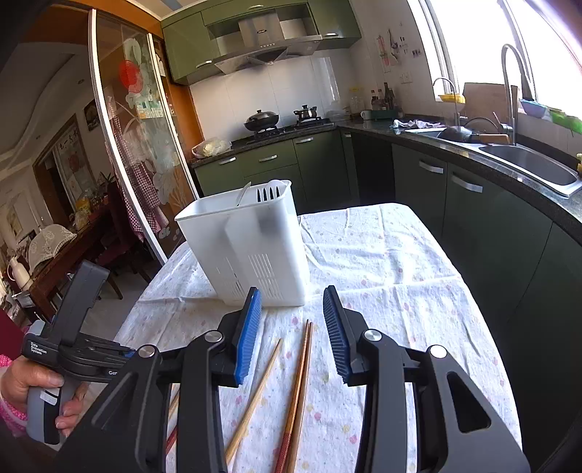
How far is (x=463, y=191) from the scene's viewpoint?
49.8cm

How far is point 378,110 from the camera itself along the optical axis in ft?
5.020

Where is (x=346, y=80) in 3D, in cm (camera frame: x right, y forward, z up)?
(60.0, 187.2, 169.0)

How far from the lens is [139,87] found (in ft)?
3.284

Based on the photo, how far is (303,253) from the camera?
0.288 m

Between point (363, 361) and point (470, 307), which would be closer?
point (363, 361)

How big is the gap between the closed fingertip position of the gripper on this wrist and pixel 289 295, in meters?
0.161

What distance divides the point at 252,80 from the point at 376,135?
1.599m

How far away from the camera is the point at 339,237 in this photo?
0.418 metres

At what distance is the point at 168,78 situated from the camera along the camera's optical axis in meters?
1.405

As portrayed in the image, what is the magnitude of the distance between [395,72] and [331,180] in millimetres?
1140

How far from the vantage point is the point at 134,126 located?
3.297ft

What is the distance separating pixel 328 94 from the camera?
195.1 cm

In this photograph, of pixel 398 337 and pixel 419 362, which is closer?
pixel 419 362

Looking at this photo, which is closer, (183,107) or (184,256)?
(184,256)

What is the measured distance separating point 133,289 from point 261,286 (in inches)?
82.65

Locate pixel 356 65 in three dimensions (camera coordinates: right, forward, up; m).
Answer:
(0.692, 1.707, 1.799)

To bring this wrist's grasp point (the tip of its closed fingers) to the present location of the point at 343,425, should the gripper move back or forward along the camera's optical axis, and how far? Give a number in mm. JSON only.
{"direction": "forward", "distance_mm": 22}

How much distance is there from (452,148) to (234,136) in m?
2.091

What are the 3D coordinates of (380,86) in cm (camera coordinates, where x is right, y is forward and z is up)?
(81.7, 153.2, 137.8)

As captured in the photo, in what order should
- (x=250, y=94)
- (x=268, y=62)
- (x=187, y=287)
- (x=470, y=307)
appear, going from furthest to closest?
(x=250, y=94) > (x=268, y=62) > (x=187, y=287) > (x=470, y=307)

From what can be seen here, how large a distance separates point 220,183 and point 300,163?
2.303 ft

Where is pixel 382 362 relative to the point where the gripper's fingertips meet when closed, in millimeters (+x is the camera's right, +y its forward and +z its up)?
(30, -68, -4)

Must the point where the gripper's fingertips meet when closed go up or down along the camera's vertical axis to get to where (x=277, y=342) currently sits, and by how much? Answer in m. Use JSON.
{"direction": "down", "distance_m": 0.090}

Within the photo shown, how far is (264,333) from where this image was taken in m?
0.271

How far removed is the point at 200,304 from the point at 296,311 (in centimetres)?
16.8

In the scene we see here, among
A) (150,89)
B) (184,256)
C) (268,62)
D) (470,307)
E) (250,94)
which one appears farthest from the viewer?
(250,94)
